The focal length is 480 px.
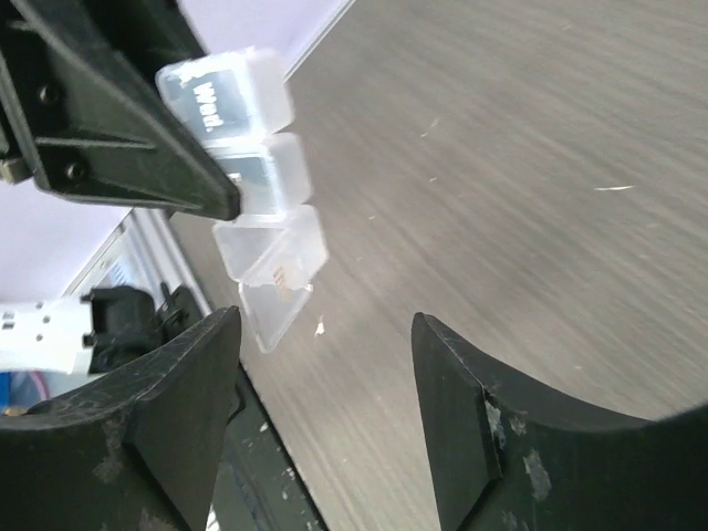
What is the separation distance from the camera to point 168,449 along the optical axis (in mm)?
85

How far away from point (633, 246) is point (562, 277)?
0.055 meters

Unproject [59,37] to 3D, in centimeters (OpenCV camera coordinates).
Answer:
(-9.5, -7.4, 14.8)

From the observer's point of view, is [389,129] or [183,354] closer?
[183,354]

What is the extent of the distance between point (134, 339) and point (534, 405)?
17.56 inches

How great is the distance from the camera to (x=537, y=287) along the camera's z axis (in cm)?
39.9

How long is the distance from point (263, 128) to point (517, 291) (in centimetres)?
30.8

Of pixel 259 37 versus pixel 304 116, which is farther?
pixel 259 37

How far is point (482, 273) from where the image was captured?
425mm

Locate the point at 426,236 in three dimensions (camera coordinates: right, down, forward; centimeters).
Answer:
(6.9, -2.8, 46.6)

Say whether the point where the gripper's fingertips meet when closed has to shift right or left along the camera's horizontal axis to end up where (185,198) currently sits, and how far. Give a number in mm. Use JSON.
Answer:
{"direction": "left", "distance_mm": 53}

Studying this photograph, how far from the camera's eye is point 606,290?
372mm

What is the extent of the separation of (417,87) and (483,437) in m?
0.504

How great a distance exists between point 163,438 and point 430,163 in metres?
0.443

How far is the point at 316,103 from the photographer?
605mm

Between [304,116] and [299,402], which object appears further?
[304,116]

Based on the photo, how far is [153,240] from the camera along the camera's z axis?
2.264 ft

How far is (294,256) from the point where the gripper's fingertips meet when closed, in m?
0.042

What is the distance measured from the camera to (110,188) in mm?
185

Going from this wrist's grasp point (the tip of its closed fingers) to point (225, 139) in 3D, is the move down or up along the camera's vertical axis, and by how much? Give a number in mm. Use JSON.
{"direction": "up", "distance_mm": 60}

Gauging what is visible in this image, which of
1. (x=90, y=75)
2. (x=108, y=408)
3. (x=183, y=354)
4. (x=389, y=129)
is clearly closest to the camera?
(x=108, y=408)

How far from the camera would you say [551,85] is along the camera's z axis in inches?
17.65

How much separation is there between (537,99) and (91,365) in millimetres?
486

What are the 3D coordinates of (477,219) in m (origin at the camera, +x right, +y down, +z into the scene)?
(0.112, -0.042, 0.444)

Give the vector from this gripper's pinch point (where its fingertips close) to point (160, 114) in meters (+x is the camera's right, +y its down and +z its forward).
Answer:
(-0.056, -0.069, 0.012)

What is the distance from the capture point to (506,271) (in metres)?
0.415

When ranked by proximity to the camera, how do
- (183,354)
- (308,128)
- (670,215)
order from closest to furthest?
1. (183,354)
2. (670,215)
3. (308,128)
